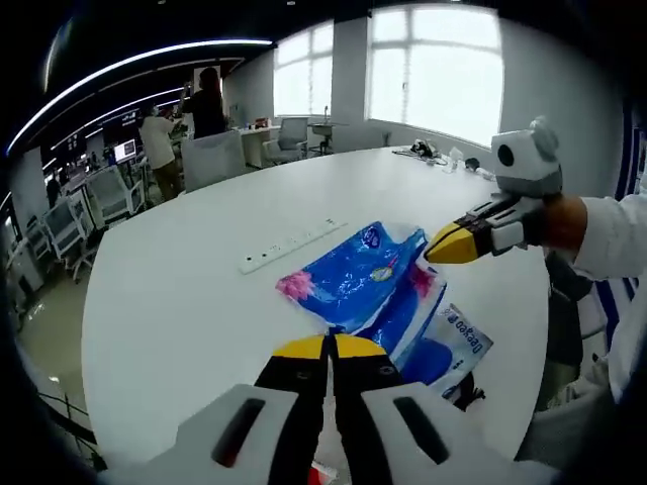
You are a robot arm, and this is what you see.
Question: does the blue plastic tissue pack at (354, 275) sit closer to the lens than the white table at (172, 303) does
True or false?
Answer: True

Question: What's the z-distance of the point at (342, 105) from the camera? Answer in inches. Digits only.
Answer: 104.7

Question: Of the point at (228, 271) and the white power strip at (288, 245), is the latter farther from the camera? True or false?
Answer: True

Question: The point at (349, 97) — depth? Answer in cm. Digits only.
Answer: 251.1

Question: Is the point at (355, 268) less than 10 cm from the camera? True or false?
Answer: False

